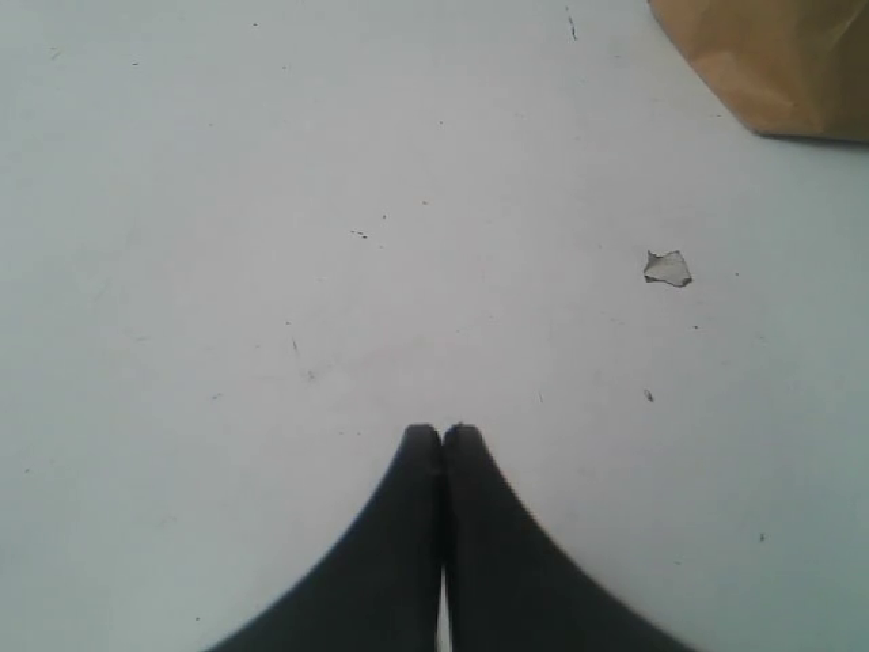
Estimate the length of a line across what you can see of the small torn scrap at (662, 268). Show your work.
Real span ≈ 1.9 cm
Endpoints: (644, 268), (687, 268)
Span in the image = 687 - 644 = 43 px
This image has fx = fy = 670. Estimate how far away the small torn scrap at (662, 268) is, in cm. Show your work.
Depth = focal length · real span / span in the image = 670 · 1.9 / 43 = 29.6 cm
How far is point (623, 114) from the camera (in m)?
0.373
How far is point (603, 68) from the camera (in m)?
0.403
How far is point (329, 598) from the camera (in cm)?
6.7
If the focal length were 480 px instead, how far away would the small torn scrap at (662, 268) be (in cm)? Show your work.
Depth = focal length · real span / span in the image = 480 · 1.9 / 43 = 21.2 cm
